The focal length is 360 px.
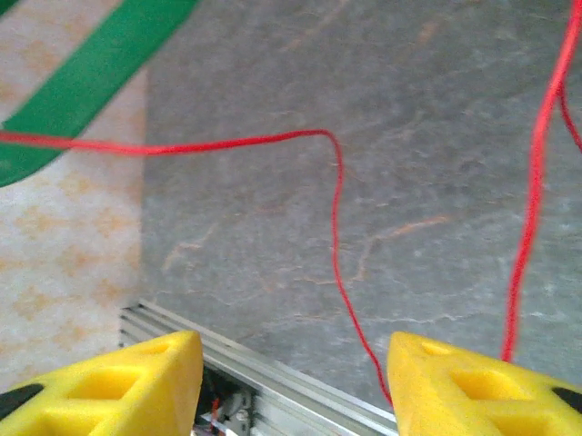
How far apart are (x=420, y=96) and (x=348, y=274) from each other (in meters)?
0.186

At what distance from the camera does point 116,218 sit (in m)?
0.722

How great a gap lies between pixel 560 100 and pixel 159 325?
64.5 cm

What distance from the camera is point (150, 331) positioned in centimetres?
65.6

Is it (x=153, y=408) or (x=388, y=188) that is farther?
(x=388, y=188)

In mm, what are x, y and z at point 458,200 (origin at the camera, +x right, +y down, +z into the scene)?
(139, -12, 299)

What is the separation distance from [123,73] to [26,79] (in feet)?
2.051

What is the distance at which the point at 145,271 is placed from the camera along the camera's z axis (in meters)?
0.670

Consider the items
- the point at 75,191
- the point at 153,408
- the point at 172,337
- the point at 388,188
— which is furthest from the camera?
the point at 75,191

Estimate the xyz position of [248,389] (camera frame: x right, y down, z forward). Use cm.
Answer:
(-6.1, 23.1, 46.8)

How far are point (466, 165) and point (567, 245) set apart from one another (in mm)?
92

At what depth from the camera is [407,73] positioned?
12.97 inches

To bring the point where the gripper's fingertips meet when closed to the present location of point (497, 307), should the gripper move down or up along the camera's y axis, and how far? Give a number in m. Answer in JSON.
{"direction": "down", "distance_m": 0.038}

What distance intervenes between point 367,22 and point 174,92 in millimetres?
375

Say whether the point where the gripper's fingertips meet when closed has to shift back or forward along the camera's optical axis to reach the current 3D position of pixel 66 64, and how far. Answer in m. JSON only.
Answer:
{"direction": "forward", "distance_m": 0.043}

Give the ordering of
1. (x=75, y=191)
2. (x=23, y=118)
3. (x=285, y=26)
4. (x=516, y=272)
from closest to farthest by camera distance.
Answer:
(x=23, y=118)
(x=516, y=272)
(x=285, y=26)
(x=75, y=191)

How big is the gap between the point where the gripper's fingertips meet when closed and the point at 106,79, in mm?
124

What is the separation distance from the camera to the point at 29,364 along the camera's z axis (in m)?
0.622

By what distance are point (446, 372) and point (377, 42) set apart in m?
0.350

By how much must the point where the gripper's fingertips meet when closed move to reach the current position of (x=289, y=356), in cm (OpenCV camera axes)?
(-0.6, 13.5, 33.2)

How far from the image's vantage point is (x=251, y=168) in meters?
0.472

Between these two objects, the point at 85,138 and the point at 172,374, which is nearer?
the point at 172,374

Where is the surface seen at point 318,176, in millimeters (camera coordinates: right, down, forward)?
(27, -43, 398)

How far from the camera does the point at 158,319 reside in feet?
2.091

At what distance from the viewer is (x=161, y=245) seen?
2.062ft

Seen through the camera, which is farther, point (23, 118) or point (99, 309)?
point (99, 309)

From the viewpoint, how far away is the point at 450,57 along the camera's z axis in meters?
0.304
